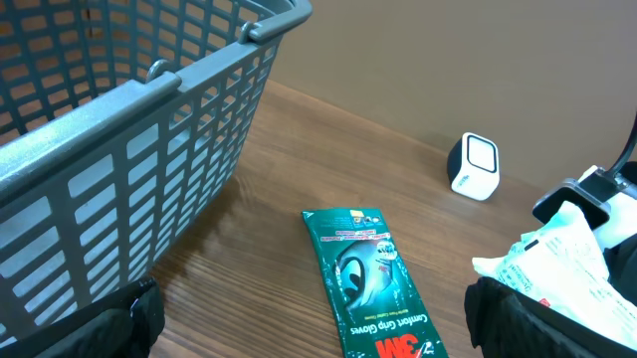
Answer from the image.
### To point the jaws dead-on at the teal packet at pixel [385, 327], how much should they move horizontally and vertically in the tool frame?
8.1 centimetres to the right; 26.6 centimetres down

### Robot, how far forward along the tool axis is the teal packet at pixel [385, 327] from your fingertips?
20.5 centimetres

